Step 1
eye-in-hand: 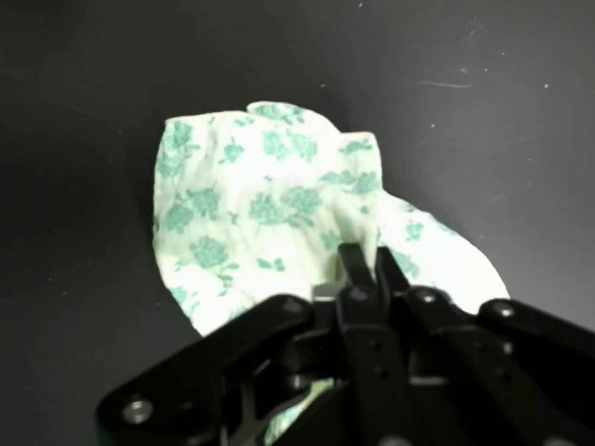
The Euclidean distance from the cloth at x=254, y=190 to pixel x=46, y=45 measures 116 mm.
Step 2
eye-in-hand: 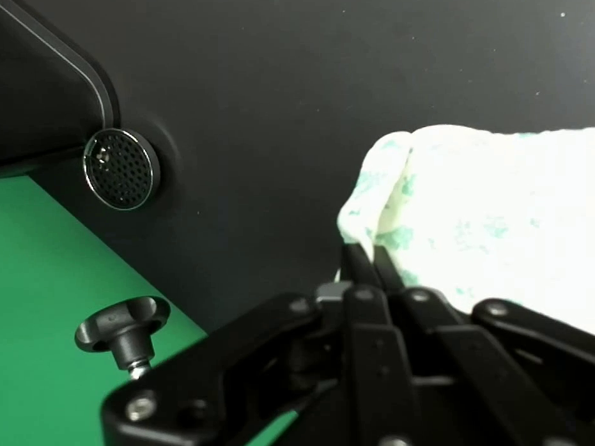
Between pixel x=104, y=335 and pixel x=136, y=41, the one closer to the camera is pixel x=104, y=335.
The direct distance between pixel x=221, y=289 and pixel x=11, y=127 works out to 277 mm.
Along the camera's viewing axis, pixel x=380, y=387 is 85 mm out.
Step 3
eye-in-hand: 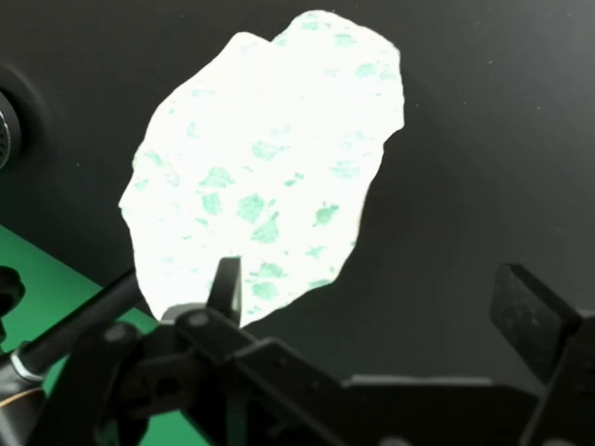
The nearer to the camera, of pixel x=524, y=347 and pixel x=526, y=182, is pixel x=524, y=347.
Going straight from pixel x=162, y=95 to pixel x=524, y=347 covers 354 mm.
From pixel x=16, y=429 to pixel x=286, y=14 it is 332 mm.
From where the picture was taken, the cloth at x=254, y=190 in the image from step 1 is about 200 mm away.
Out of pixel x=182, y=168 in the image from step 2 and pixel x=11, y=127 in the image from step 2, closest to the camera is pixel x=11, y=127 in the image from step 2.
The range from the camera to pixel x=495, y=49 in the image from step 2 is 394 mm.
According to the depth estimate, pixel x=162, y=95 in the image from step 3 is 405 mm from the camera.
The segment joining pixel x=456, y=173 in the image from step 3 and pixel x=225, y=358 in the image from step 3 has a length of 328 mm.
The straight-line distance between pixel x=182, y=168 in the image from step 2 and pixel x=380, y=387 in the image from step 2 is 470 mm.
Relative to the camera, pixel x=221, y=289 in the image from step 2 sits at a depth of 561 mm.
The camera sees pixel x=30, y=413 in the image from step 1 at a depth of 253 mm.
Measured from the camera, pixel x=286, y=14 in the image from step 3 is 355 mm away.
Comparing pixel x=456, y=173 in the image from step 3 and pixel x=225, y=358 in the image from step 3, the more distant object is pixel x=456, y=173 in the image from step 3.
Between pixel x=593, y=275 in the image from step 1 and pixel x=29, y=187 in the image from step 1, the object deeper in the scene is pixel x=593, y=275 in the image from step 1.
